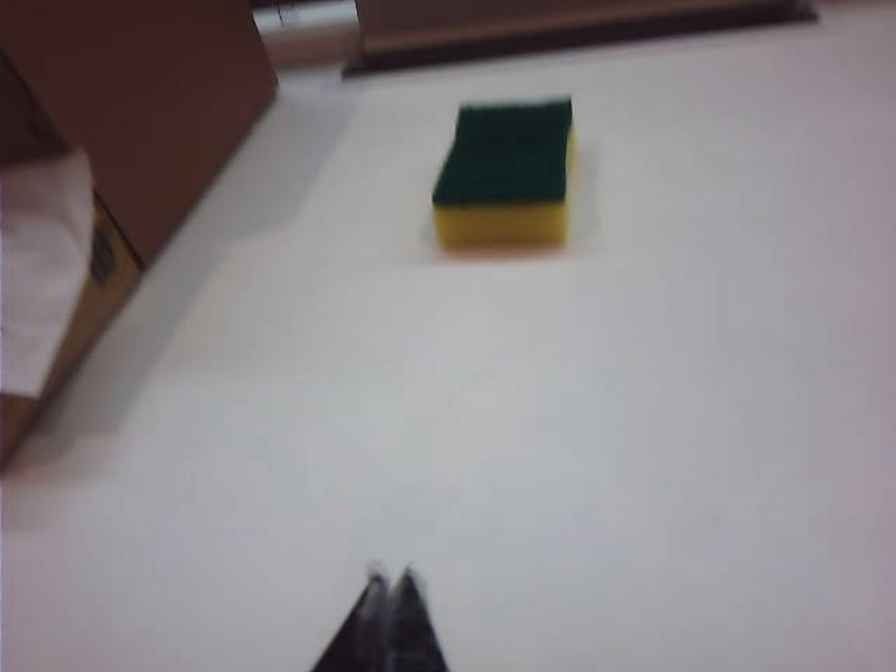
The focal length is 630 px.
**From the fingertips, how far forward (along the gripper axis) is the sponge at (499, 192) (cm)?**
About 25.6 centimetres, forward only.

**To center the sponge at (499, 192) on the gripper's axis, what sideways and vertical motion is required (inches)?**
It's 1.0 inches right and 1.1 inches down.

